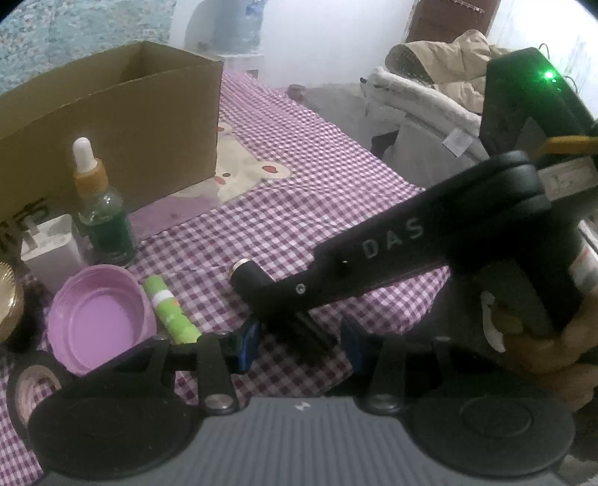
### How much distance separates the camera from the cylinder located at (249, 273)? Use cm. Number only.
17.9

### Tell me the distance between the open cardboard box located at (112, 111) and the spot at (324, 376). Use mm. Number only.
225

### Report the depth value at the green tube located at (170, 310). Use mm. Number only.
157

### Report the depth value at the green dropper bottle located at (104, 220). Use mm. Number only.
145

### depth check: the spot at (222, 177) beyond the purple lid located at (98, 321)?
yes

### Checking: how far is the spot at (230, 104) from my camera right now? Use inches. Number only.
15.3

